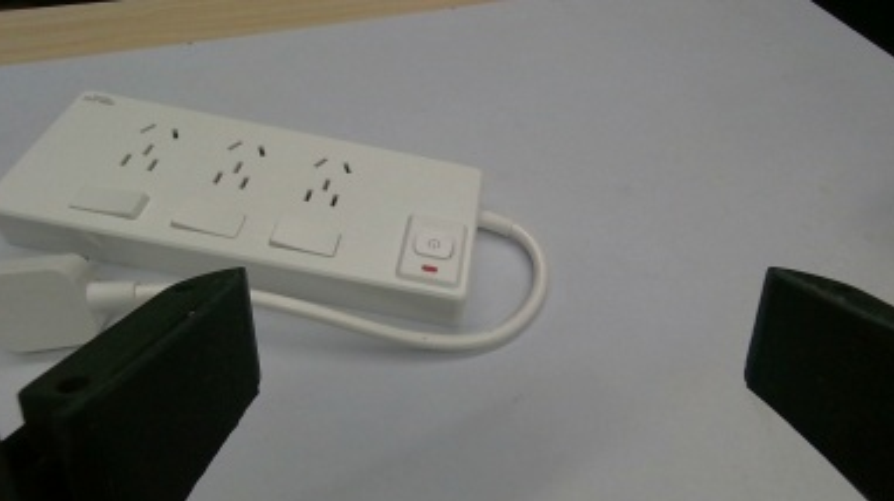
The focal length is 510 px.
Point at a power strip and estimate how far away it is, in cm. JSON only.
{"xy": [153, 186], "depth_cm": 23.2}
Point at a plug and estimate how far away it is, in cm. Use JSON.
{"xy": [43, 307], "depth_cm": 19.3}
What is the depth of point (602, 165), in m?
0.325
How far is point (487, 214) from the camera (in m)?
0.270
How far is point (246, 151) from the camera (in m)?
0.253
